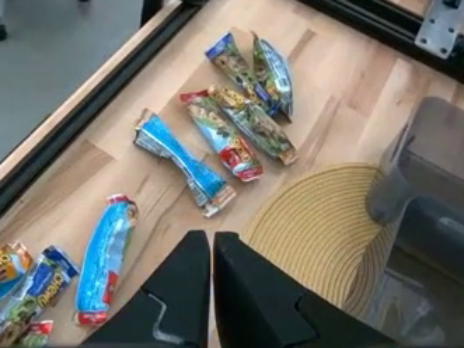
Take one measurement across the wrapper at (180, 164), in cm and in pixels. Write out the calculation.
Actual span: about 13.1 cm
Endpoints: (138, 122), (224, 207)
Span in the image = sqrt((224 - 138)^2 + (207 - 122)^2) = 121 px
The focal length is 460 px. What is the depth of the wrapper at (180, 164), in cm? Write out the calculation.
Distance from the camera = focal length * actual span / span in the image = 460 * 13.1 / 121 = 49.8 cm
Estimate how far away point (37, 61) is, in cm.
164.2
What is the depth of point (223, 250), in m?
0.093
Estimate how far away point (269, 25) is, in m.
0.643
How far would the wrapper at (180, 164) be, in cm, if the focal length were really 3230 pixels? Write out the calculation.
Distance from the camera = focal length * actual span / span in the image = 3230 * 13.1 / 121 = 349.7 cm
